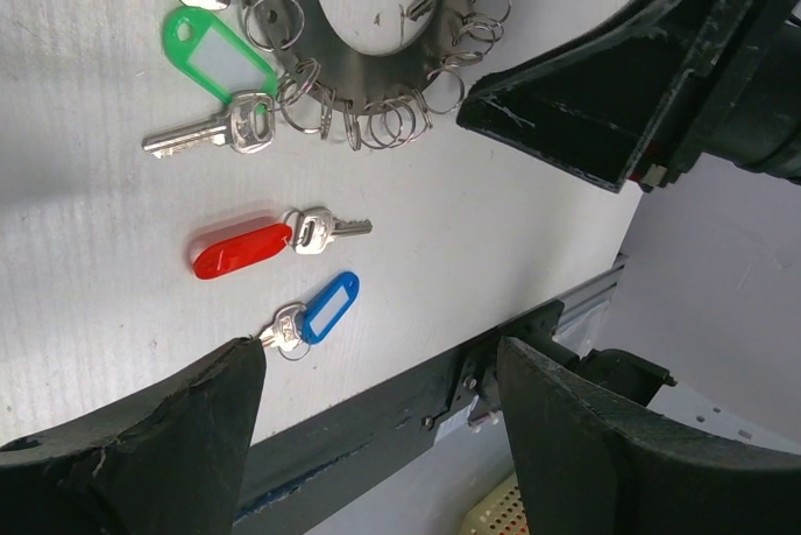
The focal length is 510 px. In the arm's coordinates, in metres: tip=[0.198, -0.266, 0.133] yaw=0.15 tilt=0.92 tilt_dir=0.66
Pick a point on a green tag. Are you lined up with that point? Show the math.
Green tag: at (210, 53)
Where the gripper would land, going straight down: (207, 260)
Error right in the image ~ 0.010 m
Error up in the image ~ 0.076 m
Image right, in the arm's axes = (cos(yaw), sin(yaw)) = (cos(0.15), sin(0.15)) = (0.989, 0.149)
Image up, in the arm's axes = (-sin(yaw), cos(yaw)) = (-0.149, 0.989)
Move = error right * image right + error up * image up = 0.010 * (0.989, 0.149) + 0.076 * (-0.149, 0.989) = (-0.001, 0.077) m
New position = tip + move = (0.198, -0.266) + (-0.001, 0.077) = (0.197, -0.189) m
Length of the move = sqrt((-0.001)**2 + 0.077**2) = 0.077 m
Lined up (within 0.02 m)? 0.077 >= 0.02, so no
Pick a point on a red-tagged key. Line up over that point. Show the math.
Red-tagged key: at (247, 250)
Where the gripper would land, going straight down: (207, 260)
Error right in the image ~ 0.019 m
Error up in the image ~ -0.001 m
Image right, in the arm's axes = (cos(yaw), sin(yaw)) = (cos(0.15), sin(0.15)) = (0.989, 0.149)
Image up, in the arm's axes = (-sin(yaw), cos(yaw)) = (-0.149, 0.989)
Move = error right * image right + error up * image up = 0.019 * (0.989, 0.149) + (-0.001) * (-0.149, 0.989) = (0.019, 0.002) m
New position = tip + move = (0.198, -0.266) + (0.019, 0.002) = (0.217, -0.264) m
Length of the move = sqrt(0.019**2 + 0.002**2) = 0.019 m
Lined up before moving (within 0.02 m)? 0.019 < 0.02, so yes
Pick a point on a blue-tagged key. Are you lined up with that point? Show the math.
Blue-tagged key: at (333, 302)
Where the gripper would land, going straight down: (207, 260)
Error right in the image ~ 0.070 m
Error up in the image ~ -0.050 m
Image right, in the arm's axes = (cos(yaw), sin(yaw)) = (cos(0.15), sin(0.15)) = (0.989, 0.149)
Image up, in the arm's axes = (-sin(yaw), cos(yaw)) = (-0.149, 0.989)
Move = error right * image right + error up * image up = 0.070 * (0.989, 0.149) + (-0.050) * (-0.149, 0.989) = (0.077, -0.039) m
New position = tip + move = (0.198, -0.266) + (0.077, -0.039) = (0.275, -0.305) m
Length of the move = sqrt(0.077**2 + (-0.039)**2) = 0.086 m
Lined up (within 0.02 m)? 0.086 >= 0.02, so no
